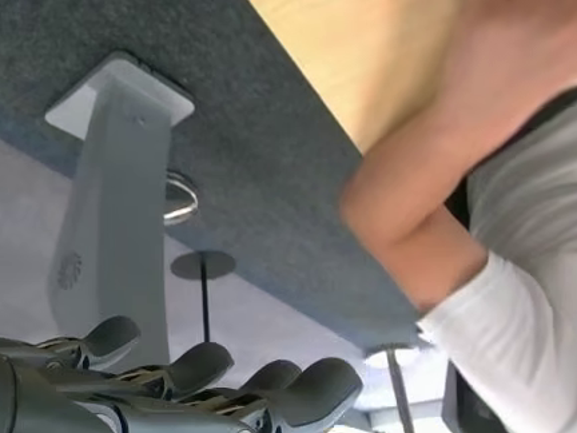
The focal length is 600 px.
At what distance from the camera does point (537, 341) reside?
0.64 meters

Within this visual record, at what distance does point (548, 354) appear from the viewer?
0.64 metres

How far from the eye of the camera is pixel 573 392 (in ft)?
2.11

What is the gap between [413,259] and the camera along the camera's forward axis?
596mm

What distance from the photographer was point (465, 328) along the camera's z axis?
624mm

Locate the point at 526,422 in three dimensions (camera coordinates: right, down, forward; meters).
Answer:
(0.239, 0.212, 0.654)

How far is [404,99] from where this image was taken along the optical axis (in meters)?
0.53

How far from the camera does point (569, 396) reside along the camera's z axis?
0.64 m

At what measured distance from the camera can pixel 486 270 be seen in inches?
24.34

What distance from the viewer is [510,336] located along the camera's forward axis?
2.072ft
